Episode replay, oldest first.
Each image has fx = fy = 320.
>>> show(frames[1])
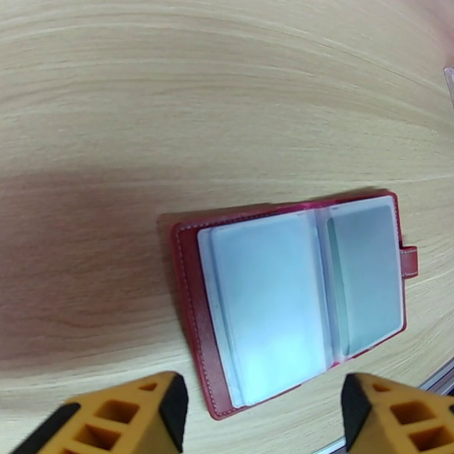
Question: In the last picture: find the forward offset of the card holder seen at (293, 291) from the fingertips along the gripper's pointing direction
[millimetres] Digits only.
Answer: 71

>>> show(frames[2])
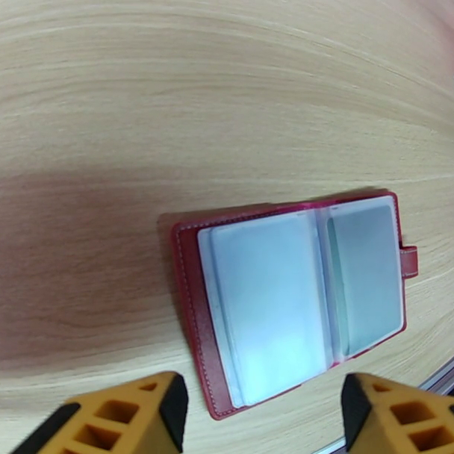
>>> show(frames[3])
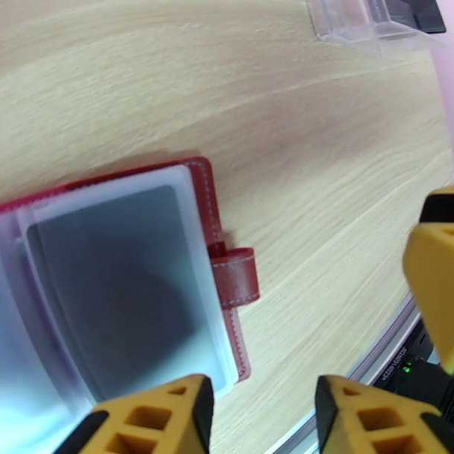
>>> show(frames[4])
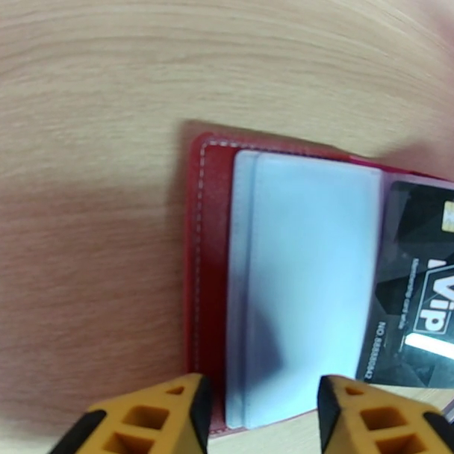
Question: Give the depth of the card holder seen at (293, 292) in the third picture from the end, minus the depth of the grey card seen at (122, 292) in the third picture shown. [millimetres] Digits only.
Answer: 65

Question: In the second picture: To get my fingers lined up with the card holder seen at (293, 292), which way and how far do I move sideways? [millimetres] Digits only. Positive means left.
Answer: -16

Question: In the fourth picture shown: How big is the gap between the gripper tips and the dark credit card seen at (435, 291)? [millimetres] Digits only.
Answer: 75

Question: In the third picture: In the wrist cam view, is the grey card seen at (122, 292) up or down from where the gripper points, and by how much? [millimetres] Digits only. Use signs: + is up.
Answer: +23

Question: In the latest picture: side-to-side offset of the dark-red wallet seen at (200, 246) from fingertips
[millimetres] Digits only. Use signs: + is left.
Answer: +18

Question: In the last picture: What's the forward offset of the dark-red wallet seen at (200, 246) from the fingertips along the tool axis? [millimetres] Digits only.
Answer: 17

